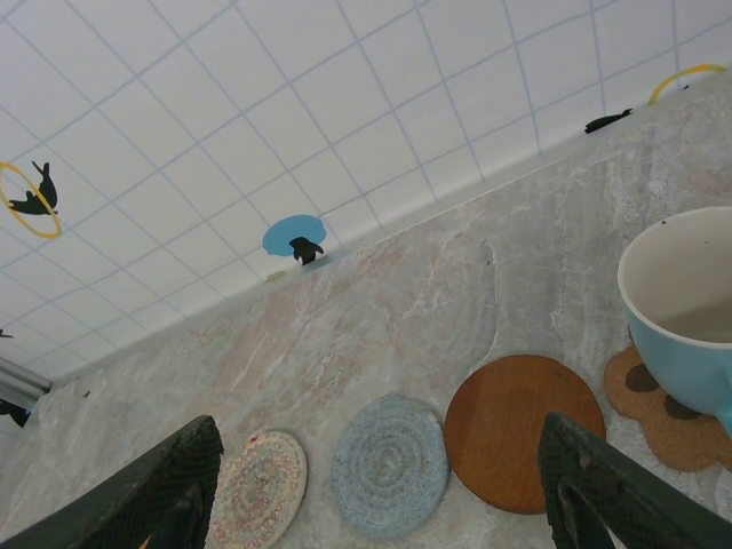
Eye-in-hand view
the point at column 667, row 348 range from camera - 21.0 centimetres.
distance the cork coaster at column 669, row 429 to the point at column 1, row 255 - 75.1 centimetres.
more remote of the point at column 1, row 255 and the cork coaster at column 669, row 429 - The point at column 1, row 255.
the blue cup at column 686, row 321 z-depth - 27.7 centimetres.
